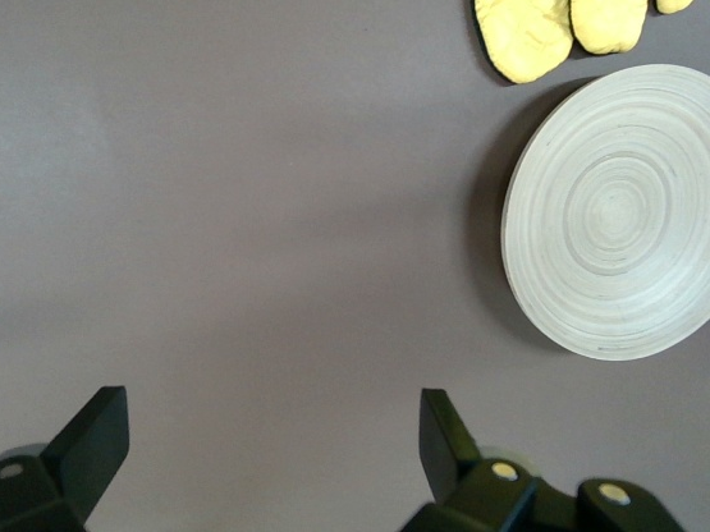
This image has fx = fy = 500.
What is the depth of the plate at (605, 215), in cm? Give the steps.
Real size ≈ 28.7 cm
Edge pixels: (605, 77), (605, 358)
Size in the image = 358 - 77 = 281 px
Distance = focal length · real size / size in the image = 500 · 28.7 / 281 = 51.1 cm
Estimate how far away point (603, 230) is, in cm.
52.4
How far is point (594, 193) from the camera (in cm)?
51.2
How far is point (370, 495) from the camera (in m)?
0.549
